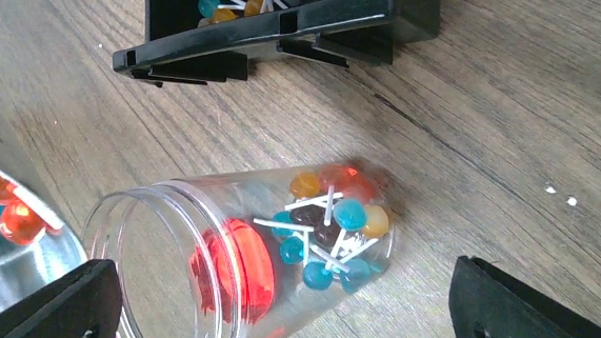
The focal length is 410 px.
- how much to move the arm left or right and up or down so it lines up with the black box located at column 396, row 5
A: 3.1 cm right; 5.6 cm up B: 3.1 cm left; 5.6 cm up C: 3.1 cm right; 5.6 cm down D: 3.1 cm left; 5.6 cm down
- A
- Is the black box located at column 396, row 5 beyond where the jaws end up after a 10 cm advance along their pointing direction?
A: No B: Yes
- A
